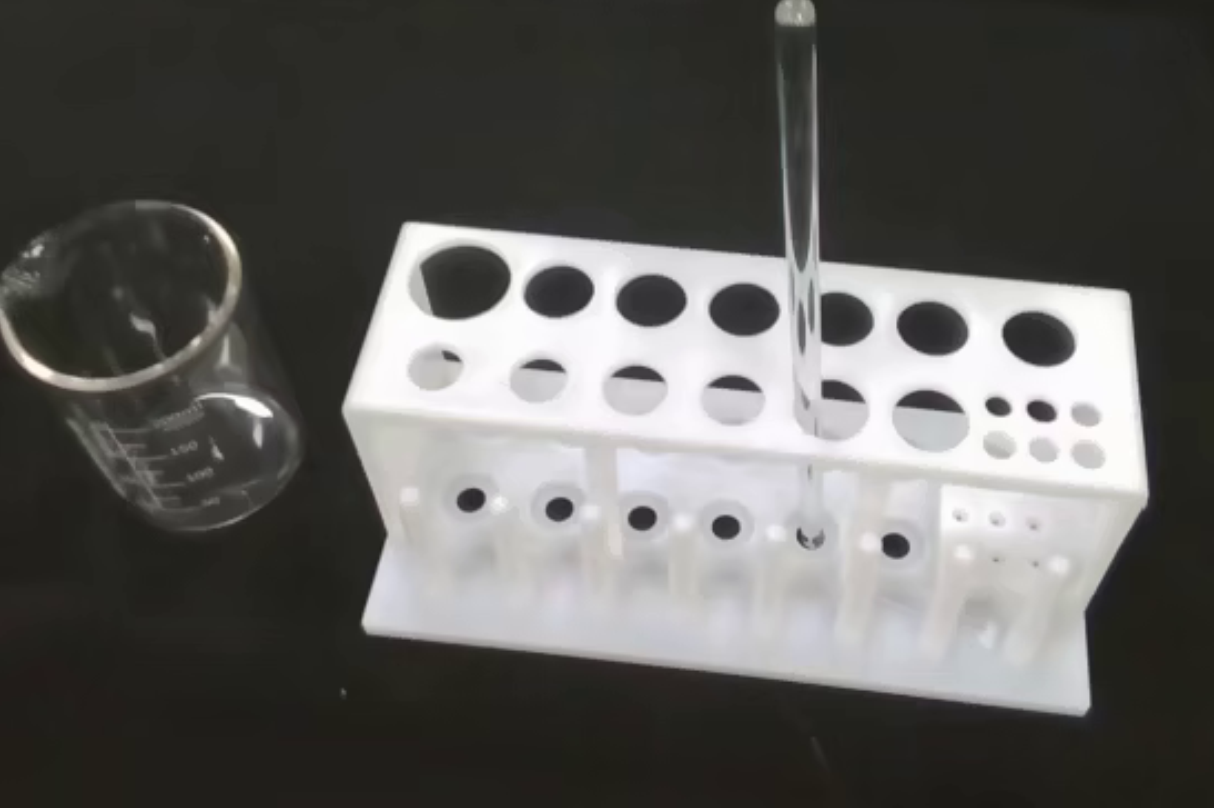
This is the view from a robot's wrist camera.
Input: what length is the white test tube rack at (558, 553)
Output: 0.23 metres
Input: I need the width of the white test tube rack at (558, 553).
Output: 0.13 metres
